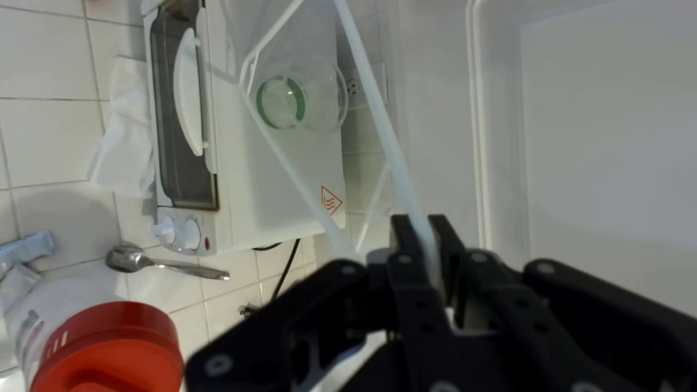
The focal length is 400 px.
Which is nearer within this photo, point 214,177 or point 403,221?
point 403,221

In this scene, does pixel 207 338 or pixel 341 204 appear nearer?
pixel 341 204

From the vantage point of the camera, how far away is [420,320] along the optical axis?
9.1 cm

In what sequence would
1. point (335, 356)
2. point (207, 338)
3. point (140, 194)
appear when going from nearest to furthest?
point (335, 356)
point (140, 194)
point (207, 338)

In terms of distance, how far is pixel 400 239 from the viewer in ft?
0.479

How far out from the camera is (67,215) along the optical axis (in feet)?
1.766

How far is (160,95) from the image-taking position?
568 mm

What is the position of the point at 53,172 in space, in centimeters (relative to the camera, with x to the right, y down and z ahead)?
(-39.0, -3.1, 52.6)

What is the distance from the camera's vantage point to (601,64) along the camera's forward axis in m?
0.190

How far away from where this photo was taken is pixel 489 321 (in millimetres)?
103

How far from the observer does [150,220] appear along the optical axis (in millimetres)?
613

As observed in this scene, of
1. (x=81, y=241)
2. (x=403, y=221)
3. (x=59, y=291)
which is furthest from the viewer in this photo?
(x=81, y=241)

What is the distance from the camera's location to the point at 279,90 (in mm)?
483

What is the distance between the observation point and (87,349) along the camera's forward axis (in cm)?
33.6

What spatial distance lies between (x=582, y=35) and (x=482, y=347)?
17.4cm

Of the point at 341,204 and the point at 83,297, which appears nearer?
the point at 83,297

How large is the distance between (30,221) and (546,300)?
61.0 centimetres

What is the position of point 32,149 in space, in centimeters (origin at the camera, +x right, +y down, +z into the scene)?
(-40.5, -5.9, 51.1)

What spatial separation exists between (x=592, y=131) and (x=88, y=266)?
0.616m

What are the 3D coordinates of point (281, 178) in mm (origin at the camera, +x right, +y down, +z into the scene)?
(-92, -24, 541)

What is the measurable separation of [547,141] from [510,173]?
26 mm

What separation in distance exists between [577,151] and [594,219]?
0.116 feet

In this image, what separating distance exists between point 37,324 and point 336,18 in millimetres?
542
